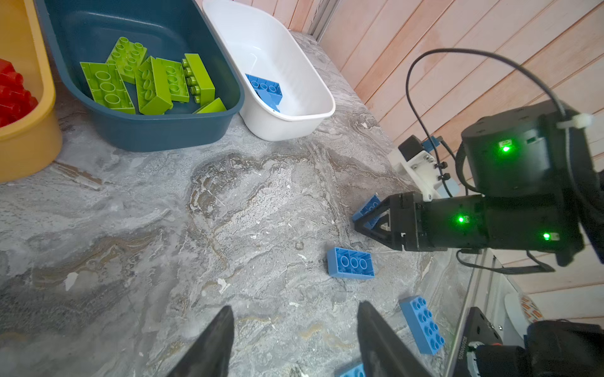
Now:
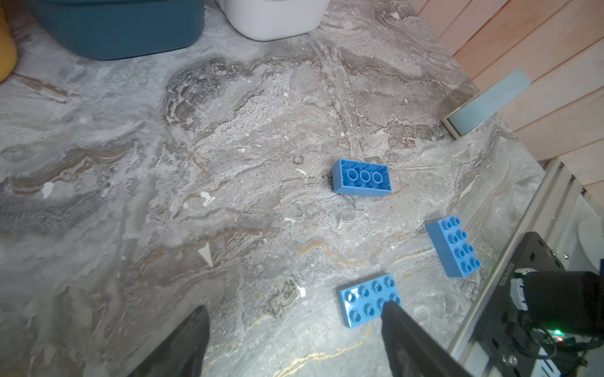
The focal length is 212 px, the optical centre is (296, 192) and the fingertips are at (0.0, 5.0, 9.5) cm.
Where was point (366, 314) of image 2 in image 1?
out of view
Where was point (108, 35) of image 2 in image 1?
[155, 138]
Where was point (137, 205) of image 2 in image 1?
[158, 295]
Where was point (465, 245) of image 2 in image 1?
[432, 324]
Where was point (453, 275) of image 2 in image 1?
[424, 351]
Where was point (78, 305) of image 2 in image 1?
out of view
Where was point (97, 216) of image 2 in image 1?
[119, 308]
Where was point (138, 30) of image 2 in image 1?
[180, 135]
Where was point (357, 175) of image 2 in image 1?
[348, 261]
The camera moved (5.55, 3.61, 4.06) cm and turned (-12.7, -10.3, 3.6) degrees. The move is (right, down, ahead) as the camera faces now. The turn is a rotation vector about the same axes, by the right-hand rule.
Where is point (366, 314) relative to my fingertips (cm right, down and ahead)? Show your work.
Match in image 1: out of view, so can't triangulate
Estimated depth ≈ 20.1 cm
Right of the camera ≈ 6.6 cm
Down from the camera ≈ 10.9 cm
Offset = (right, down, depth) - fingertips = (6.6, 10.9, 20.1) - (0.0, 5.0, 9.5) = (6.6, 5.9, 10.6) cm
Would the fingertips close on that exact spot? no
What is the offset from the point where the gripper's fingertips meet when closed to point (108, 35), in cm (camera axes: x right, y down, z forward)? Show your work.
Match in image 1: (155, 138)
Lens distortion: small
Corrected for the turn = (155, 138) rotated by (12.7, 10.3, -3.6) degrees = (192, 100)
Disparity in x = 192 - 108 = 84 px
Pixels from centre = 192 - 296 = -104 px
Depth = (focal length × move right - pixels from centre × move ahead) / disparity = (212 × 5.55 - (-104) × 4.06) / 84 = (1176.6 - (-422.24)) / 84 = 1598.84 / 84 = 19.0 cm
Right of the camera ≈ -16.9 cm
Down from the camera ≈ -13.3 cm
Offset = (right, down, depth) - fingertips = (-16.9, -13.3, 19.0) - (0.0, 5.0, 9.5) = (-16.9, -18.3, 9.5) cm
Would the fingertips close on that exact spot? no
